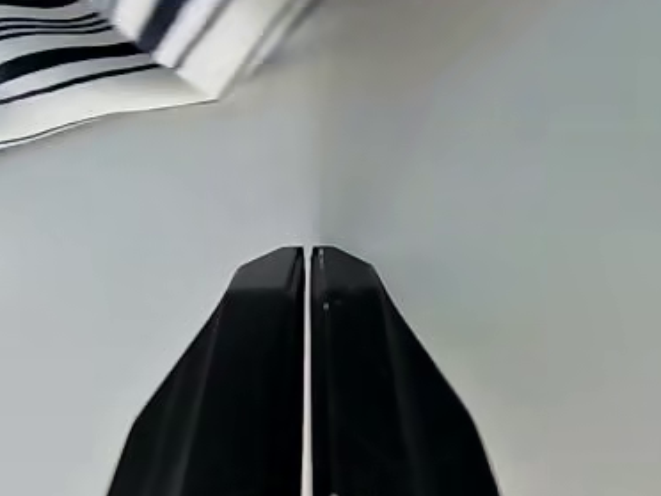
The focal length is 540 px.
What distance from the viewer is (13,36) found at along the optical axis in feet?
0.377

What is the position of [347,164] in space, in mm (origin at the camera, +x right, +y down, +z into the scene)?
(3, -15, 98)

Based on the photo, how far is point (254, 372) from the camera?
0.211ft

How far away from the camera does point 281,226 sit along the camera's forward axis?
0.101 m

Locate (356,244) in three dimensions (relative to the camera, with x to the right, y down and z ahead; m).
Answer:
(0.005, -0.001, 0.098)

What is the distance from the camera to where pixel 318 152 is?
9.9cm

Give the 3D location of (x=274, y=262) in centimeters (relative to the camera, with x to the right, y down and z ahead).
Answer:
(-0.8, 0.2, 8.0)

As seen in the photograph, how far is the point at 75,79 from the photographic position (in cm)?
10.9

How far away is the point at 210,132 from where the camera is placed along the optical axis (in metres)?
0.100

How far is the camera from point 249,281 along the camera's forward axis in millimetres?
77

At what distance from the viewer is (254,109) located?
0.098 meters

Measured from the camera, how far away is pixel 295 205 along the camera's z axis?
0.100 metres
